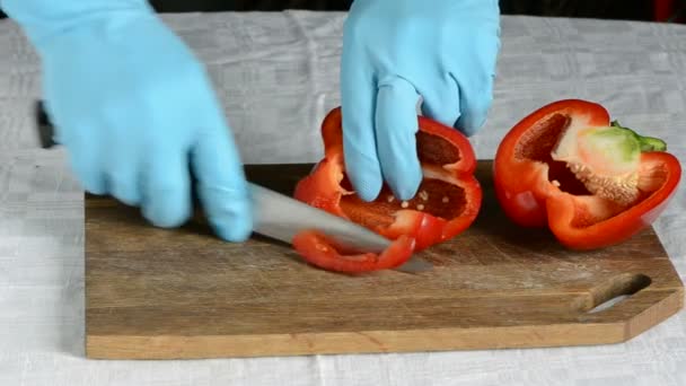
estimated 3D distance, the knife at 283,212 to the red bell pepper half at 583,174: 172 mm
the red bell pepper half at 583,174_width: 103 mm
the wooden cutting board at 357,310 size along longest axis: 328 mm
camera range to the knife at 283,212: 1057 mm
